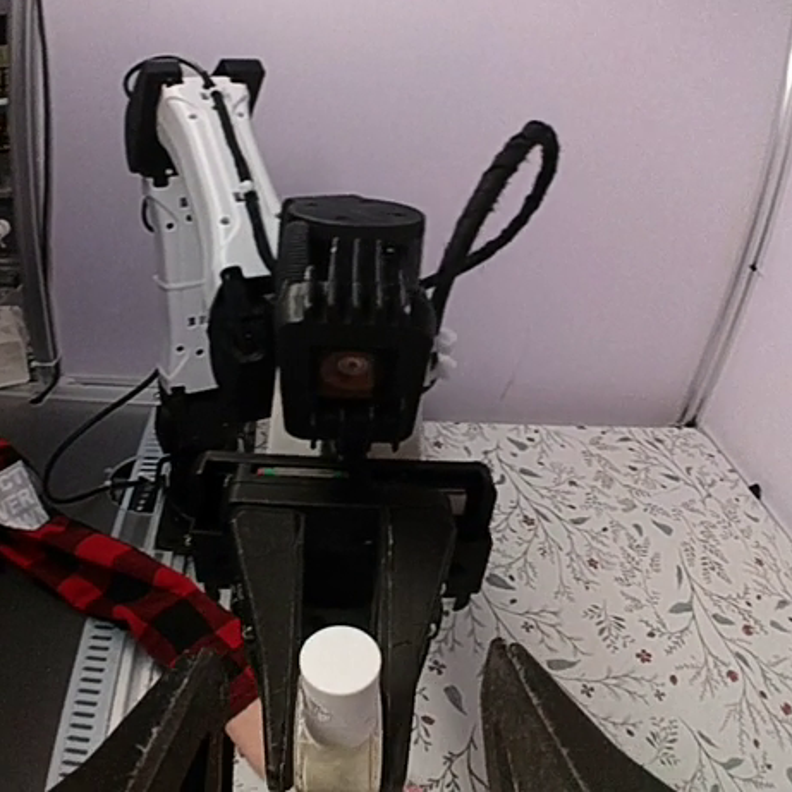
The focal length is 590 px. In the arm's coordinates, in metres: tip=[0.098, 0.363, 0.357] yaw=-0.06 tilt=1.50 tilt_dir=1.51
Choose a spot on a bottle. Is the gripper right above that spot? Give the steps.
Bottle: pixel (337, 713)
Spot straight below the gripper: (345, 695)
Error right in the picture ≈ -0.001 m
Error up in the picture ≈ 0.000 m
Picture right, in the arm's axes = (cos(yaw), sin(yaw)) = (cos(-0.06), sin(-0.06)) = (0.998, -0.060)
Picture up, in the arm's axes = (-sin(yaw), cos(yaw)) = (0.060, 0.998)
Move = error right × picture right + error up × picture up = -0.001 × (0.998, -0.060) + 0.000 × (0.060, 0.998) = (-0.001, 0.000) m
New position = tip + move = (0.098, 0.363) + (-0.001, 0.000) = (0.097, 0.363) m
Distance to move = √((-0.001)² + 0.000²) = 0.001 m
Lined up (within 0.02 m)? 0.001 < 0.02, so yes
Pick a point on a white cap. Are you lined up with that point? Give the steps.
White cap: pixel (342, 658)
Spot straight below the gripper: (345, 695)
Error right in the picture ≈ -0.001 m
Error up in the picture ≈ 0.007 m
Picture right, in the arm's axes = (cos(yaw), sin(yaw)) = (cos(-0.06), sin(-0.06)) = (0.998, -0.060)
Picture up, in the arm's axes = (-sin(yaw), cos(yaw)) = (0.060, 0.998)
Move = error right × picture right + error up × picture up = -0.001 × (0.998, -0.060) + 0.007 × (0.060, 0.998) = (-0.001, 0.007) m
New position = tip + move = (0.098, 0.363) + (-0.001, 0.007) = (0.097, 0.370) m
Distance to move = √((-0.001)² + 0.007²) = 0.007 m
Lined up (within 0.02 m)? 0.007 < 0.02, so yes
